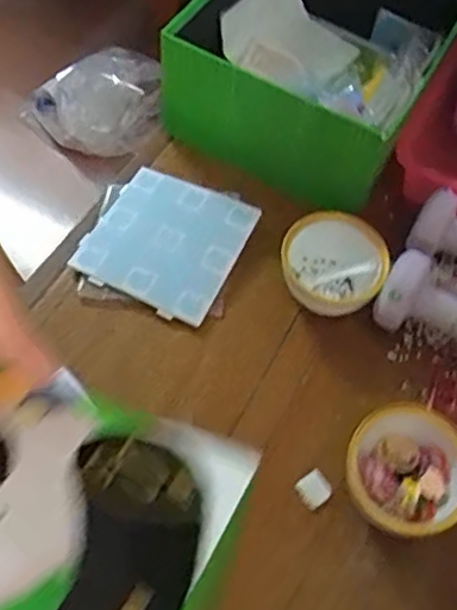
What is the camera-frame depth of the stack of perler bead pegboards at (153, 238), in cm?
68.0
